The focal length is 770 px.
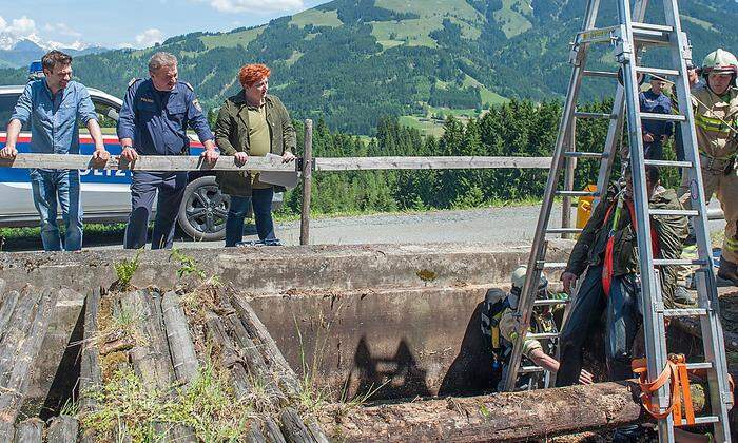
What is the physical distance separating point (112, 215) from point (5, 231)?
2.19m

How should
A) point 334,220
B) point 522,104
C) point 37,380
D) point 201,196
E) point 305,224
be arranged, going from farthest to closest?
point 522,104, point 334,220, point 201,196, point 305,224, point 37,380

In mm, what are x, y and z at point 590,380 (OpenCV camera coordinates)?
(1701, 1216, 5938)

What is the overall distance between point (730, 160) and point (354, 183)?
2910 cm

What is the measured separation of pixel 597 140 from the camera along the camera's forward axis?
2412cm

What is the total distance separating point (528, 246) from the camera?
23.3ft

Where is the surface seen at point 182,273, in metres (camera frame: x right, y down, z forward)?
(-1.40, 0.39, 5.84)

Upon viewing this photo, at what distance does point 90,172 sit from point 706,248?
8.58 m

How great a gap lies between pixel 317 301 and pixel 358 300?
35cm

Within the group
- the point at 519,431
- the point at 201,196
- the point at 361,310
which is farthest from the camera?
the point at 201,196

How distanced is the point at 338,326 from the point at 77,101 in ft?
10.7

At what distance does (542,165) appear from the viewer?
38.2ft

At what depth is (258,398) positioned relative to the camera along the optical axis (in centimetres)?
364

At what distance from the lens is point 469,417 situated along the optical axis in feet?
12.1

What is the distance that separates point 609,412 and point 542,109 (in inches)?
944

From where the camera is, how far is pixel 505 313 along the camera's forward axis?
6129 mm

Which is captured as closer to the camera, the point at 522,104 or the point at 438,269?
the point at 438,269

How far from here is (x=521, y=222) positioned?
47.5 ft

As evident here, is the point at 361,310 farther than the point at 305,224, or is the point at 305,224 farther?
the point at 305,224

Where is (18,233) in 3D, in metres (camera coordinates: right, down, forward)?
(-5.42, 0.19, 11.97)

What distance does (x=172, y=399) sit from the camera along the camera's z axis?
11.8 ft

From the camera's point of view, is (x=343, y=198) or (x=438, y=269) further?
(x=343, y=198)

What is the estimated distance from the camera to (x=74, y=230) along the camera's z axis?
279 inches
